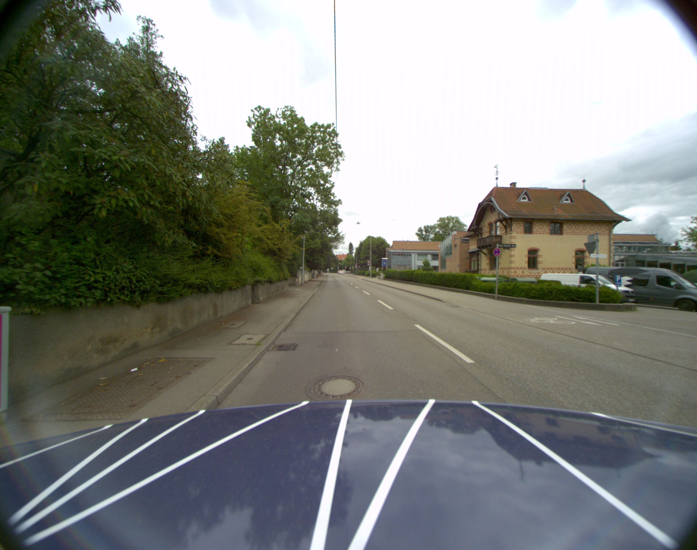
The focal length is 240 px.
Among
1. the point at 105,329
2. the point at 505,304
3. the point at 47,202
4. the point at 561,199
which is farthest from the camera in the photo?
the point at 561,199

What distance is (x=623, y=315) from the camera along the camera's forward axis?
8593mm

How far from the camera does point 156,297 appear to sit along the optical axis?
14.5ft

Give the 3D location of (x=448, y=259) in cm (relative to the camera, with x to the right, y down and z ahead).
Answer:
(1660, -312, 4112)

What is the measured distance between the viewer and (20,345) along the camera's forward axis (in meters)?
2.69

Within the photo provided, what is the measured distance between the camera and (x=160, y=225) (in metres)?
4.42

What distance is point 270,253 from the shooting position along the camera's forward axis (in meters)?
13.6

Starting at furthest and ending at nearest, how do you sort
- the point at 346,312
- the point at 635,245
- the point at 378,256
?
1. the point at 378,256
2. the point at 635,245
3. the point at 346,312

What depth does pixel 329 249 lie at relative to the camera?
36.9 metres

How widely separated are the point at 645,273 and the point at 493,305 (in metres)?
15.5

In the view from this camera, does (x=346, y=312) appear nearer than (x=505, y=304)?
Yes

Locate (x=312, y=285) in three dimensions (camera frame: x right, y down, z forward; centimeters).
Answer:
(-413, 81, 2711)

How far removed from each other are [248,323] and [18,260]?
484 centimetres

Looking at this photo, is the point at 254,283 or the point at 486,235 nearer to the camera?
the point at 254,283

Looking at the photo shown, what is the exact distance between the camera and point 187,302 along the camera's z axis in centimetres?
571

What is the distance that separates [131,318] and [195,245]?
8.43 ft

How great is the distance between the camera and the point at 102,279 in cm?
344

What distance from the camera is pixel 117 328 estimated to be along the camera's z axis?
3.88 meters

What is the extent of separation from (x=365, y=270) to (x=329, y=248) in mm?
33715

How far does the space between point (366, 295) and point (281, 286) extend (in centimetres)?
564

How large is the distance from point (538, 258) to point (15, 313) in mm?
31891

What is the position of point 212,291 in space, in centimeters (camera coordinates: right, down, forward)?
(-364, 37, 649)

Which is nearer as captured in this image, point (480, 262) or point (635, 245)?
point (480, 262)
